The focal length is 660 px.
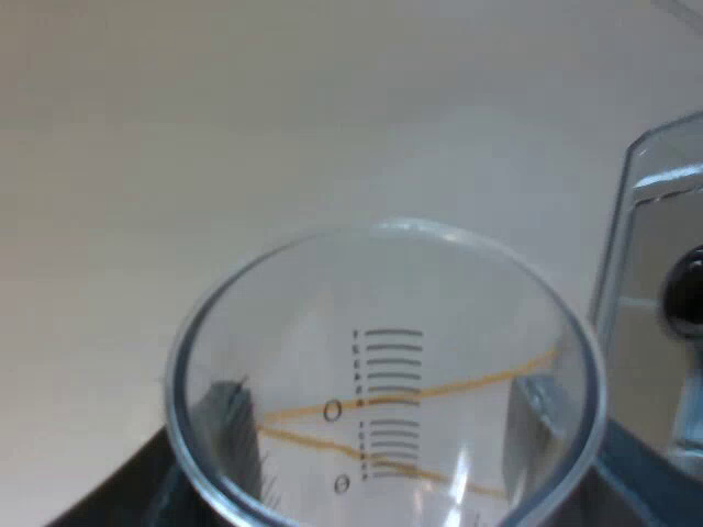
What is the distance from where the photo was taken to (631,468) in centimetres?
8.4

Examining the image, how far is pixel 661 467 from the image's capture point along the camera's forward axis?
83mm

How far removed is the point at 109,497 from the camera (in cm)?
8.1

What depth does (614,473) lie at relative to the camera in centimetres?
8.2

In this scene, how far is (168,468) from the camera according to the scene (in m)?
0.086

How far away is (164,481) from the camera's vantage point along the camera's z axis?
0.083 meters
